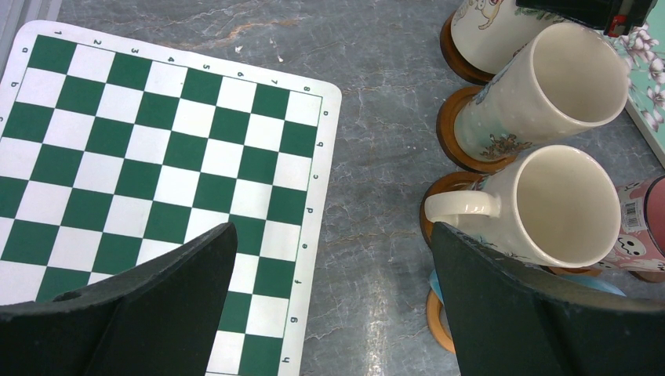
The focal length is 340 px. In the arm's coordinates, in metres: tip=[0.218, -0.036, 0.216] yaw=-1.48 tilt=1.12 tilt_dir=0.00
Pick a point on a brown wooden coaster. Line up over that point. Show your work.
Brown wooden coaster: at (433, 307)
Going straight down, the gripper lands at: (300, 253)
Gap right in the image ≈ 0.141 m
Gap up in the image ≈ -0.056 m
Image right, in the arm's axes = (cos(yaw), sin(yaw)) = (cos(-1.48), sin(-1.48)) = (0.091, -0.996)
Image up, in the arm's axes = (-sin(yaw), cos(yaw)) = (0.996, 0.091)
Move = gap right * image right + gap up * image up = 0.141 * (0.091, -0.996) + (-0.056) * (0.996, 0.091) = (-0.043, -0.146) m
Goal = tip + move = (0.218, -0.036) + (-0.043, -0.146) = (0.175, -0.182) m
Distance to move = sqrt((-0.043)^2 + (-0.146)^2) = 0.152 m
Lined up before moving (within 0.02 m)? 0.152 >= 0.02, so no
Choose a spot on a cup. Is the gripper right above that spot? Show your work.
Cup: at (539, 211)
Going straight down, the gripper lands at: (300, 253)
Gap right in the image ≈ 0.213 m
Gap up in the image ≈ 0.035 m
Image right, in the arm's axes = (cos(yaw), sin(yaw)) = (cos(-1.48), sin(-1.48)) = (0.091, -0.996)
Image up, in the arm's axes = (-sin(yaw), cos(yaw)) = (0.996, 0.091)
Move = gap right * image right + gap up * image up = 0.213 * (0.091, -0.996) + 0.035 * (0.996, 0.091) = (0.054, -0.209) m
Goal = tip + move = (0.218, -0.036) + (0.054, -0.209) = (0.272, -0.245) m
Distance to move = sqrt(0.054^2 + (-0.209)^2) = 0.216 m
Lined up (within 0.02 m)? 0.216 >= 0.02, so no
